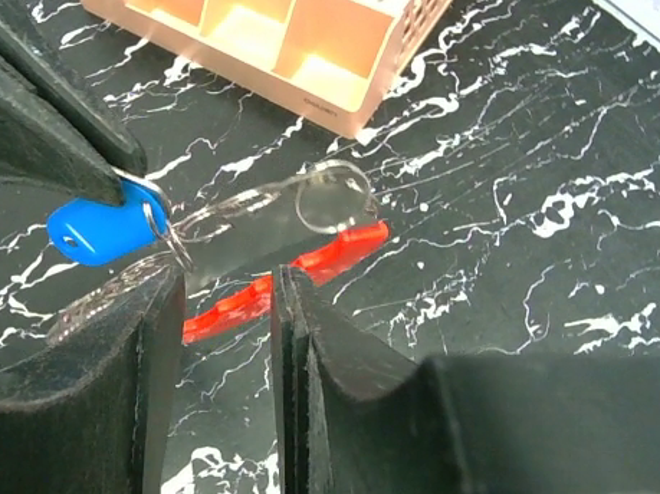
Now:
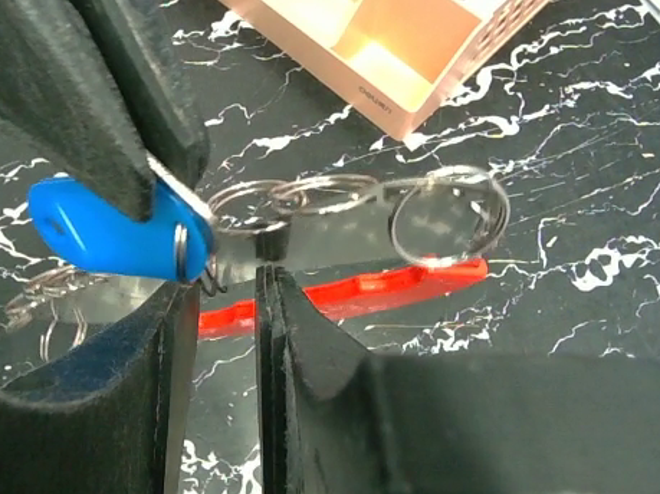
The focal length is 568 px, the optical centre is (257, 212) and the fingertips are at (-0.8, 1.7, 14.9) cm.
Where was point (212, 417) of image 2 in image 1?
[230, 422]
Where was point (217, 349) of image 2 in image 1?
[225, 360]
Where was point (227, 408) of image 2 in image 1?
[243, 411]
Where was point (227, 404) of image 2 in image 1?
[242, 407]
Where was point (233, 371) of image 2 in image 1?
[242, 377]
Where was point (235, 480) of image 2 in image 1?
[261, 474]
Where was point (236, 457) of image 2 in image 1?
[259, 453]
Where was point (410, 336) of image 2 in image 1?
[395, 312]
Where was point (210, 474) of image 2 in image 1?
[239, 474]
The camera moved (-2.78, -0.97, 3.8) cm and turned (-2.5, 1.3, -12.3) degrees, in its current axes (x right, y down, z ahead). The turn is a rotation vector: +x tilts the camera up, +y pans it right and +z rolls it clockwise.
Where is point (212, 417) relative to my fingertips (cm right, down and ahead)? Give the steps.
Same point in image 1: (230, 422)
Lens distortion: small
Without the rotation = (230, 422) rotated by (2.5, -1.3, 12.3) degrees = (177, 383)
Parallax in x = 177 - 212 = -35 px
Pixels from centre = 177 - 257 = -80 px
Depth = (focal length × move right - pixels from centre × move ahead) / parallax = (568 × (-2.78) - (-80) × 3.8) / (-35) = (-1579.04 - (-304)) / (-35) = -1275.04 / (-35) = 36.4 cm
Right of the camera = (x - centre x) × depth / focal length = (212 - 257) × 36.4 / 568 = -2.9 cm
Down from the camera = (y - centre y) × depth / focal length = (417 - 212) × 36.4 / 568 = 13.1 cm
Offset = (right, down, depth) - fingertips = (-2.9, 13.1, 36.4) - (-0.8, 1.7, 14.9) = (-2.1, 11.4, 21.5) cm
Is that point where the fingertips would close? no
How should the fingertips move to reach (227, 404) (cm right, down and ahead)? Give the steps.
Same point in image 1: (242, 407)
Lens distortion: small
Without the rotation = (242, 407) rotated by (2.5, -1.3, 12.3) degrees = (191, 371)
Parallax in x = 191 - 227 = -36 px
Pixels from centre = 191 - 257 = -66 px
Depth = (focal length × move right - pixels from centre × move ahead) / parallax = (568 × (-2.78) - (-66) × 3.8) / (-36) = (-1579.04 - (-250.8)) / (-36) = -1328.24 / (-36) = 36.9 cm
Right of the camera = (x - centre x) × depth / focal length = (227 - 257) × 36.9 / 568 = -1.9 cm
Down from the camera = (y - centre y) × depth / focal length = (404 - 212) × 36.9 / 568 = 12.5 cm
Offset = (right, down, depth) - fingertips = (-1.9, 12.5, 36.9) - (-0.8, 1.7, 14.9) = (-1.1, 10.8, 22.0) cm
Is that point where the fingertips would close? no
